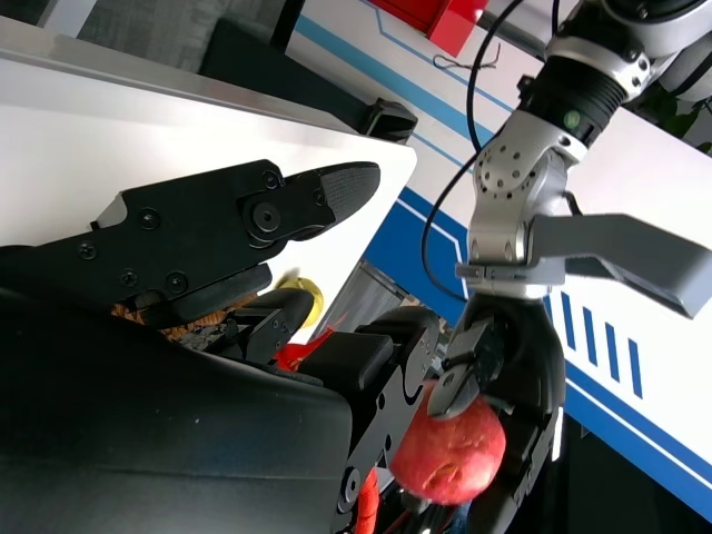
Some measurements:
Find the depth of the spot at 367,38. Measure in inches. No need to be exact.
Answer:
Maybe 48 inches.
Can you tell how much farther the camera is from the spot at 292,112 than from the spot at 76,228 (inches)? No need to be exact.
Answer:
Around 4 inches deeper.
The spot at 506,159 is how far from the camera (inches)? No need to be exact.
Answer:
12 inches, roughly.
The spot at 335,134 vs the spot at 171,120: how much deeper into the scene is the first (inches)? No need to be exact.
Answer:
That's about 6 inches.
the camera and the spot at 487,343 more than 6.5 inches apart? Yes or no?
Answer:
yes
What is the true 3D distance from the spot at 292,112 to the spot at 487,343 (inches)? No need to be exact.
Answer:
That's roughly 9 inches.
